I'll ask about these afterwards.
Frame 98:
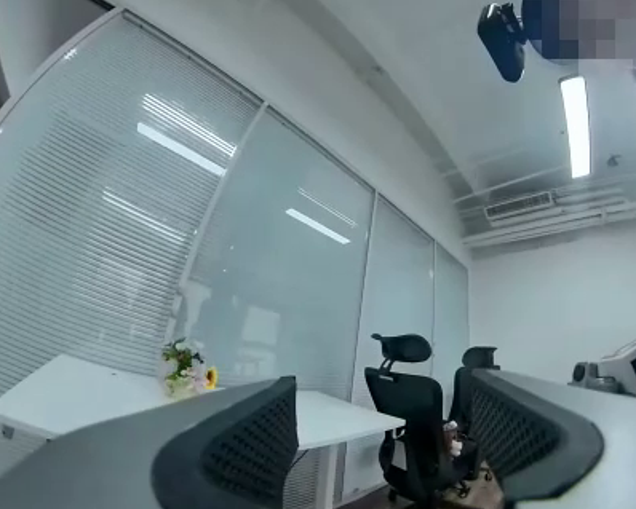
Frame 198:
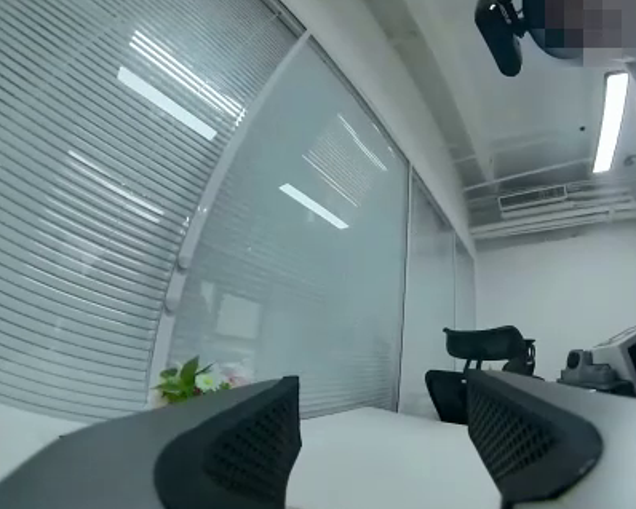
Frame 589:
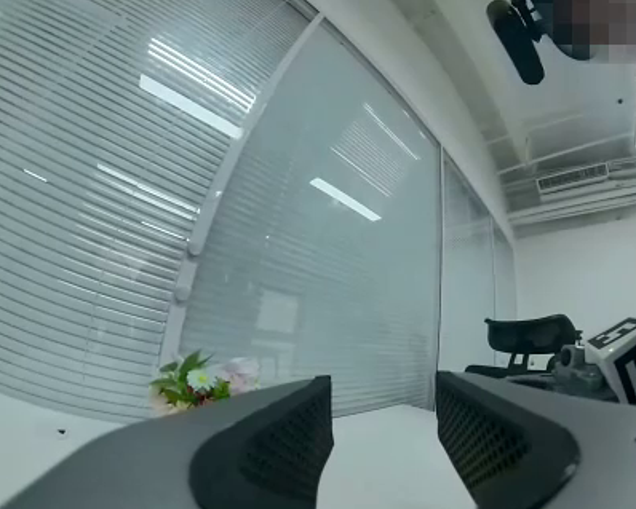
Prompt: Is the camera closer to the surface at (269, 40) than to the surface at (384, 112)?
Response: Yep

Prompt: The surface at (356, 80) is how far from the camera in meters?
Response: 0.99 m

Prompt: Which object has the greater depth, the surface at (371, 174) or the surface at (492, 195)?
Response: The surface at (492, 195)

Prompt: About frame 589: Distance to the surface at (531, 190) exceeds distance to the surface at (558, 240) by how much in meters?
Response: 0.35 m

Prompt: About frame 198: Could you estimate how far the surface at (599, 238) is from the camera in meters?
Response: 1.94 m

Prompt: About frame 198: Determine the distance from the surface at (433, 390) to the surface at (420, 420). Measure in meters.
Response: 0.23 m

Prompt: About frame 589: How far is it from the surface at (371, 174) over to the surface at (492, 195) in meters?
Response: 2.23 m

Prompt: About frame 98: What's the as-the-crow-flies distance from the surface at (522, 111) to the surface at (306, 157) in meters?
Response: 2.37 m

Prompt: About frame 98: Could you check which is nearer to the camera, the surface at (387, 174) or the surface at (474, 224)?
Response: The surface at (387, 174)

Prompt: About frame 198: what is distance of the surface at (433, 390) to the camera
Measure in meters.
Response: 0.90 m

